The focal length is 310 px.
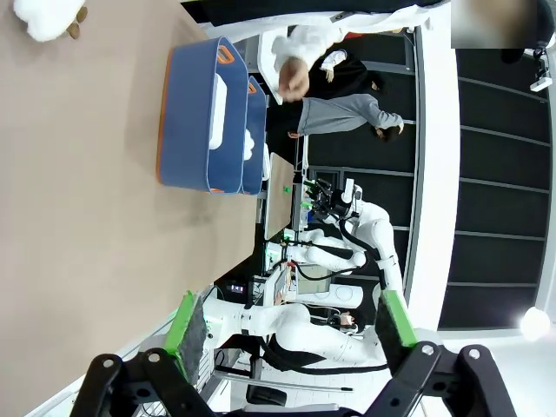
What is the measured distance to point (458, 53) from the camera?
387.9cm

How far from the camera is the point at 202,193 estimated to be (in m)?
0.706

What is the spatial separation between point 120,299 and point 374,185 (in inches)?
172.03

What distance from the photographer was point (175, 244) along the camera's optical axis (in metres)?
0.581

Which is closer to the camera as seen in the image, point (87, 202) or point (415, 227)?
point (87, 202)

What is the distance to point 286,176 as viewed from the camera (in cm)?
263.1

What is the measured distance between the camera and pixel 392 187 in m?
4.372

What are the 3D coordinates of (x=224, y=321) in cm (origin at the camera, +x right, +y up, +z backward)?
(-20.2, -32.7, -101.5)

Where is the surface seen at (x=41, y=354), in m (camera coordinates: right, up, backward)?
(-0.263, -0.139, -0.246)

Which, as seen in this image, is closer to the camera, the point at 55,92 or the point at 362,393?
the point at 55,92

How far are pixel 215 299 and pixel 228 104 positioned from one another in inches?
27.81

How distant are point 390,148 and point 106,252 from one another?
4480 mm

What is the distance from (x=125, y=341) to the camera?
1.357 ft

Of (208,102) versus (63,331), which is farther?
(208,102)

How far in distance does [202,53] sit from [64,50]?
10.32 inches

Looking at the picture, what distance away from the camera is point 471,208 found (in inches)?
154.67

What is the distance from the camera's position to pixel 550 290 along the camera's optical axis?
3.395m

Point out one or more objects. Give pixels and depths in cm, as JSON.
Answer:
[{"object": "basket", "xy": [195, 117], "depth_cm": 47.2}]
